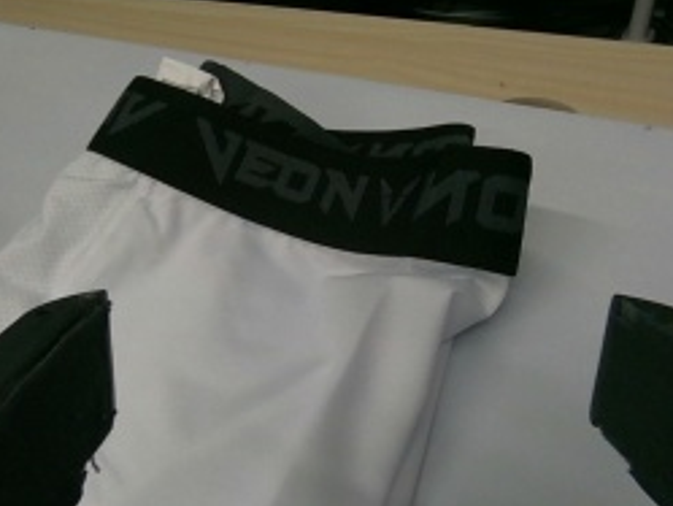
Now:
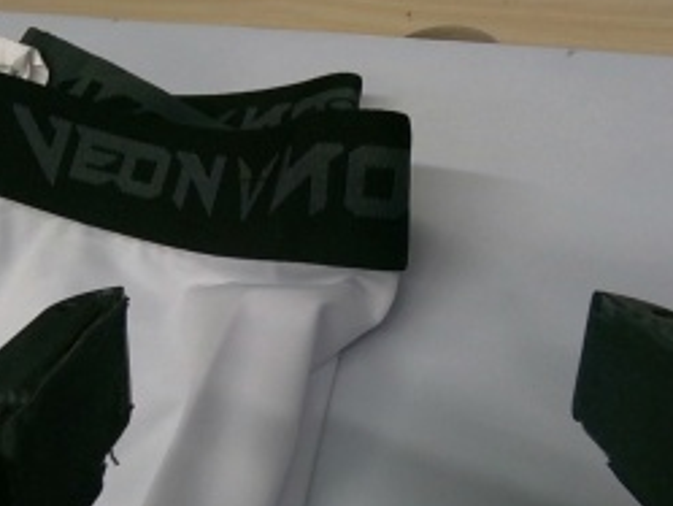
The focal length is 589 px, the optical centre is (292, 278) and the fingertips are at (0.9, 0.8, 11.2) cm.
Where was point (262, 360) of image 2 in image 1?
[403, 332]
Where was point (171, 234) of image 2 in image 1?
[315, 232]
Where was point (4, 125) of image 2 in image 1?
[187, 133]
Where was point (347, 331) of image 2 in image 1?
[464, 319]
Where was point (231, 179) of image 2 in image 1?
[372, 195]
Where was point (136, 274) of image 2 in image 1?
[282, 262]
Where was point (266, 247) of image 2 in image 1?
[407, 246]
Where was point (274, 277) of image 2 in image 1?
[410, 270]
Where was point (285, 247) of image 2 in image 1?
[424, 247]
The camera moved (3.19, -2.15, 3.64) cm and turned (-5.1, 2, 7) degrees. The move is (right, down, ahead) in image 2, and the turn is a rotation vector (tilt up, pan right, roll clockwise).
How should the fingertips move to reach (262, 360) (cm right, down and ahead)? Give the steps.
Match in image 1: (403, 332)
Lens distortion: small
With the camera's turn undone = (403, 332) rotated by (5.1, -2, -7) degrees = (384, 267)
Disparity in x = 384 - 262 = 122 px
Pixels from centre = 384 - 292 = 92 px
Depth = (focal length · move right - pixels from centre · move ahead) / disparity = (589 · 3.19 - 92 · 3.64) / 122 = (1878.91 - 334.88) / 122 = 1544.03 / 122 = 12.7 cm
Right of the camera = (x - centre x) · depth / focal length = (262 - 292) · 12.7 / 589 = -0.6 cm
Down from the camera = (y - centre y) · depth / focal length = (360 - 278) · 12.7 / 589 = 1.8 cm
Offset = (right, down, depth) - fingertips = (-0.6, 1.8, 12.7) - (0.9, 0.8, 11.2) = (-1.5, 1.0, 1.5) cm
Between the fingers? maybe
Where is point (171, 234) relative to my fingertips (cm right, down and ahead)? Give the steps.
Match in image 1: (315, 232)
Lens distortion: small
With the camera's turn undone = (315, 232) rotated by (5.1, -2, -7) degrees = (286, 178)
Disparity in x = 286 - 171 = 115 px
Pixels from centre = 286 - 292 = -6 px
Depth = (focal length · move right - pixels from centre · move ahead) / disparity = (589 · 3.19 - (-6) · 3.64) / 115 = (1878.91 - (-21.84)) / 115 = 1900.75 / 115 = 16.5 cm
Right of the camera = (x - centre x) · depth / focal length = (171 - 292) · 16.5 / 589 = -3.4 cm
Down from the camera = (y - centre y) · depth / focal length = (234 - 278) · 16.5 / 589 = -1.2 cm
Offset = (right, down, depth) - fingertips = (-3.4, -1.2, 16.5) - (0.9, 0.8, 11.2) = (-4.3, -2.0, 5.3) cm
Between the fingers? no
